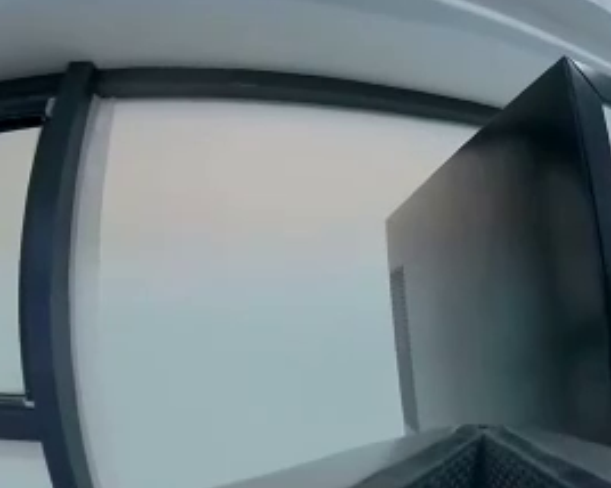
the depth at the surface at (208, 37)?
88 cm

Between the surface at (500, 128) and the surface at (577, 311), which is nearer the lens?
The surface at (577, 311)

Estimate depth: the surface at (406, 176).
101 cm

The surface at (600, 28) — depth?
79 cm

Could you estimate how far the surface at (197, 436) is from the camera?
85 cm

